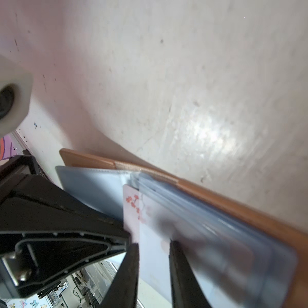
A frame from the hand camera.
Forward gap along the gripper's pointing direction between gripper tips and the exposed credit card at (130, 204)? Tell me briefly. -> Approx. 25 mm.
Relative to my fingertips, how far to the side is the exposed credit card at (130, 204)? Tell me briefly. -> 18 mm left, roughly.
